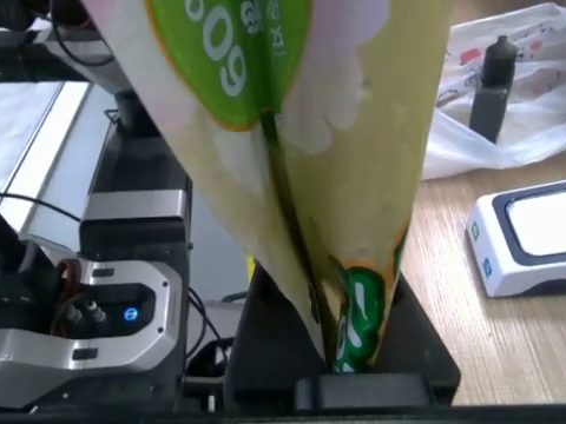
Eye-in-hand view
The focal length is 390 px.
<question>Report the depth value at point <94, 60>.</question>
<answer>47.8 centimetres.</answer>
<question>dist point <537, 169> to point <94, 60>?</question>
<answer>56.3 centimetres.</answer>
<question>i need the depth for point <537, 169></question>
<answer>47.3 centimetres.</answer>
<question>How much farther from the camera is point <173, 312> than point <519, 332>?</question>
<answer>8.1 centimetres.</answer>
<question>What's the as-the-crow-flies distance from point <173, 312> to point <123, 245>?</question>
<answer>12.6 centimetres.</answer>
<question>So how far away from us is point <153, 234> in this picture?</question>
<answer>51.1 centimetres.</answer>
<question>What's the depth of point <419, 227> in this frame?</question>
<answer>46.2 centimetres.</answer>
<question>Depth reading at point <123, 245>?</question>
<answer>51.2 centimetres.</answer>
